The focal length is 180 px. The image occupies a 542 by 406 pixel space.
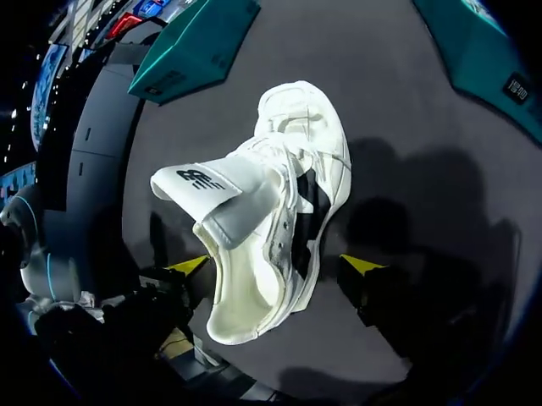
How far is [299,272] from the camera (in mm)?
144

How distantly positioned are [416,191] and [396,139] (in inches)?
2.47

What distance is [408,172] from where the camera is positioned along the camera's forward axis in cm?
15.8

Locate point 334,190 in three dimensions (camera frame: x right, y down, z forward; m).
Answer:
(0.056, -0.004, 0.163)

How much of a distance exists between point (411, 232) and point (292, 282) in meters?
0.14

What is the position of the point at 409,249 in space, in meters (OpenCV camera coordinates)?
(0.149, 0.060, 0.151)

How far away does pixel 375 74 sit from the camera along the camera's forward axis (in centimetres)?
17.4

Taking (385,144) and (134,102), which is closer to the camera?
(385,144)

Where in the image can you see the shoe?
(284, 194)

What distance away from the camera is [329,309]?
0.19m

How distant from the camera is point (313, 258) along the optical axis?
17.3 centimetres

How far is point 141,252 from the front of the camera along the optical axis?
0.48m

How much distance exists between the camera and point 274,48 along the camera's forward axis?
0.26 m

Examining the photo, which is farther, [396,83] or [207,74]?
[207,74]

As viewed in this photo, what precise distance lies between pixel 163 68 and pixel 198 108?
134 mm

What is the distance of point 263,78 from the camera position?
262 mm

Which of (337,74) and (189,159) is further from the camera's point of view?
(189,159)

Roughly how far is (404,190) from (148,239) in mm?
619
